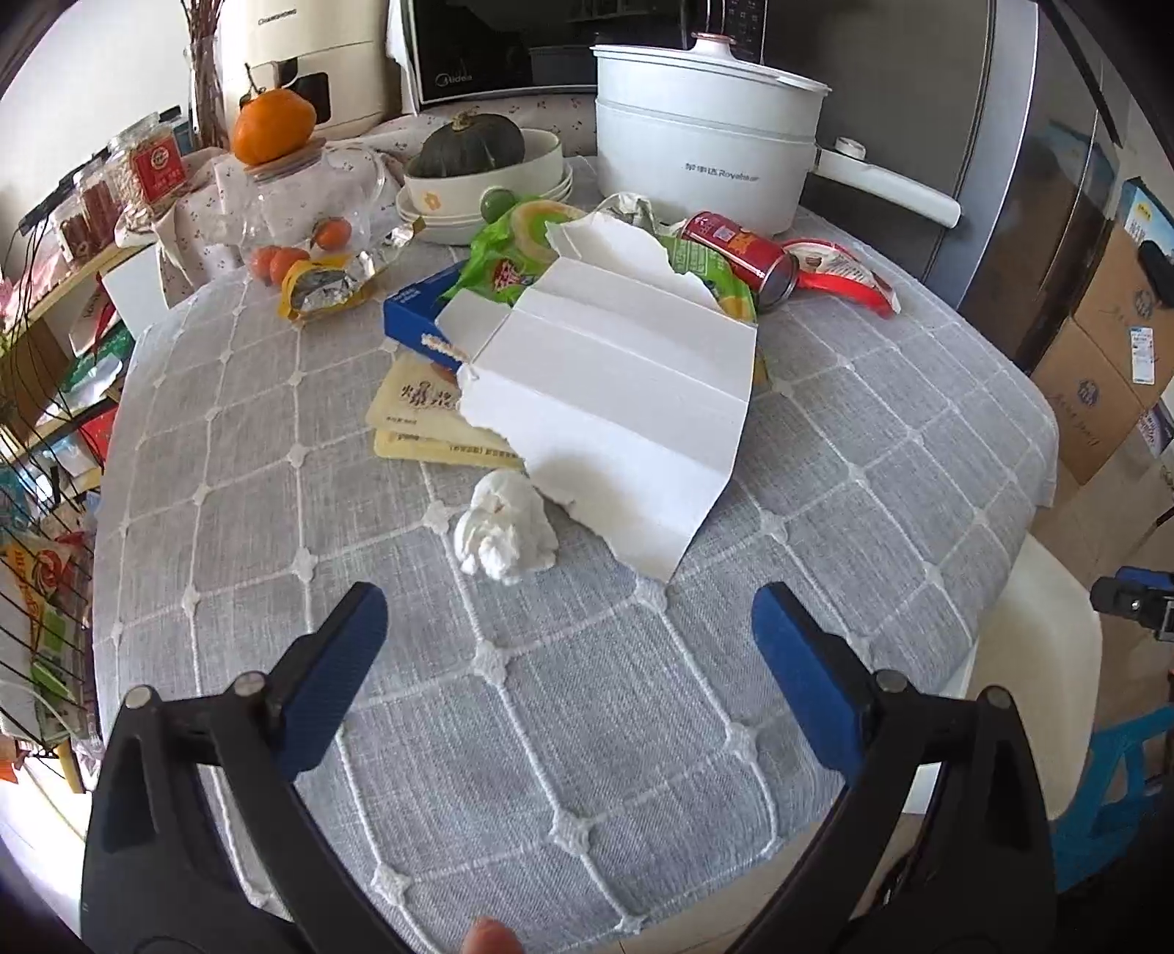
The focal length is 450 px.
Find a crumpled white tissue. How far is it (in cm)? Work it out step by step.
Location: (507, 533)
Endpoints: (452, 547), (545, 511)
Apparent size = √((545 - 452)² + (547 - 511)²) = 100 px
Real size ≈ 3.9 cm
Depth = focal length × real size / apparent size = 450 × 3.9 / 100 = 17.6 cm
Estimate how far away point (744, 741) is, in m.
0.138
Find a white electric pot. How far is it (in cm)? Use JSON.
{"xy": [705, 140], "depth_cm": 28.6}
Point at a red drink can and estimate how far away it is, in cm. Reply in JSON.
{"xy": [742, 254], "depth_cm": 28.1}
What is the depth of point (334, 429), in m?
0.233
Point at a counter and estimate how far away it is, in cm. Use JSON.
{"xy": [588, 734], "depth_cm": 14.3}
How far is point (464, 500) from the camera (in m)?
0.206
